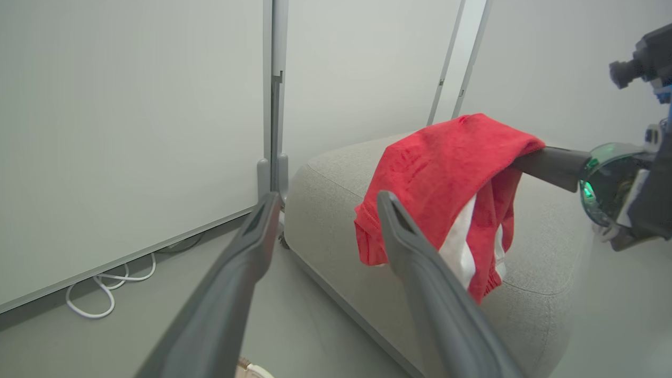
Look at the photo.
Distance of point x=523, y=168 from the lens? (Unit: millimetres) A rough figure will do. 177 mm
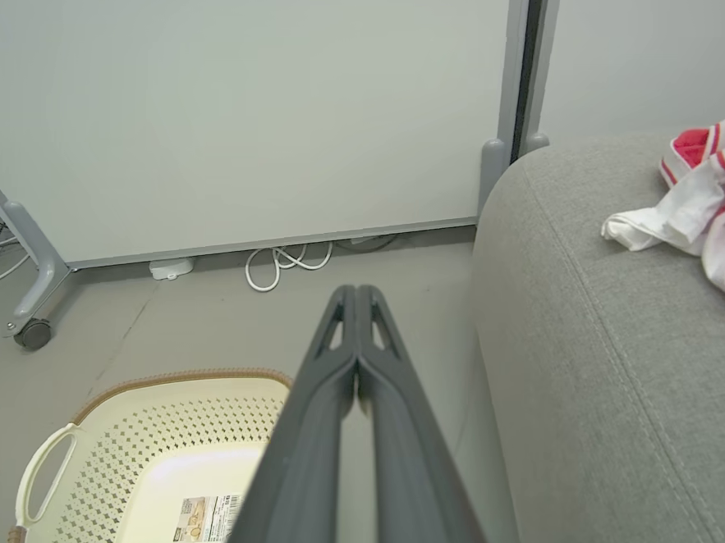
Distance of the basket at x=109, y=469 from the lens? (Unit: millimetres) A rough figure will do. 502 mm
